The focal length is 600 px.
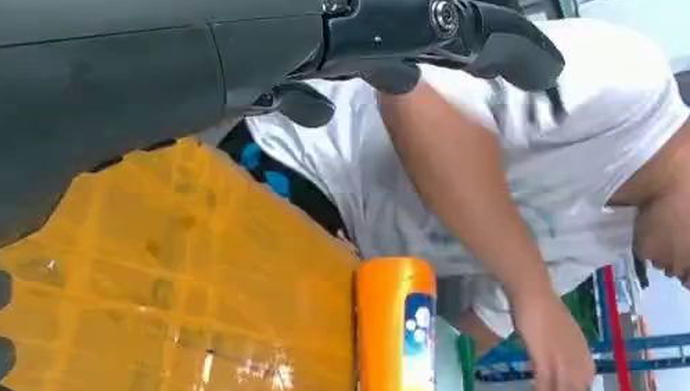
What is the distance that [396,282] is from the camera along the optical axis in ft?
1.802

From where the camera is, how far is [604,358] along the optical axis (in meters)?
2.479

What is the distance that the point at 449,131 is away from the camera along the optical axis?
23.34 inches

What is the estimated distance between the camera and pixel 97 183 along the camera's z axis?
35.6 cm

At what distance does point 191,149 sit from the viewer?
42.8 cm

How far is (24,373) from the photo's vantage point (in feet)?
0.973

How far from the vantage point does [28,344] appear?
0.302m

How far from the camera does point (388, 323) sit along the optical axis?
53.6cm

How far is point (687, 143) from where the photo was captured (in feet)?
2.109
